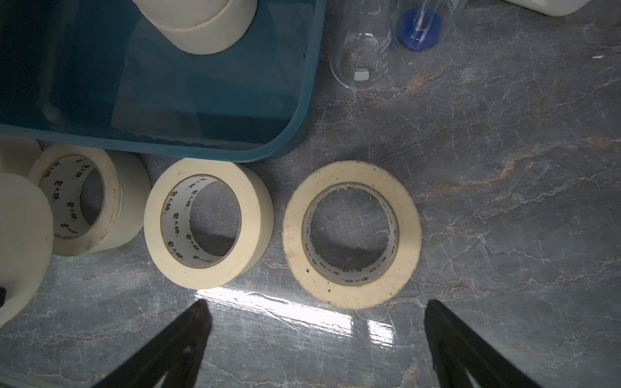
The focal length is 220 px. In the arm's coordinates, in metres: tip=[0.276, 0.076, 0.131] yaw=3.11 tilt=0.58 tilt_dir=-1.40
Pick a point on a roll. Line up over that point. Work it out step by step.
Roll: at (350, 288)
Where the gripper would land: (332, 257)
Gap right in the picture ≈ 0.017 m
Gap up in the picture ≈ -0.016 m
Picture right, in the arm's axes = (cos(yaw), sin(yaw)) = (cos(3.11), sin(3.11)) = (-1.000, 0.032)
Picture up, in the arm's axes = (-sin(yaw), cos(yaw)) = (-0.032, -1.000)
Move = gap right * picture right + gap up * picture up = 0.017 * (-1.000, 0.032) + (-0.016) * (-0.032, -1.000) = (-0.016, 0.017) m
New position = tip + move = (0.276, 0.076) + (-0.016, 0.017) = (0.260, 0.093) m
Distance to move = sqrt((-0.016)^2 + 0.017^2) = 0.023 m
Lined up to begin with (within 0.02 m)? 0.023 >= 0.02, so no
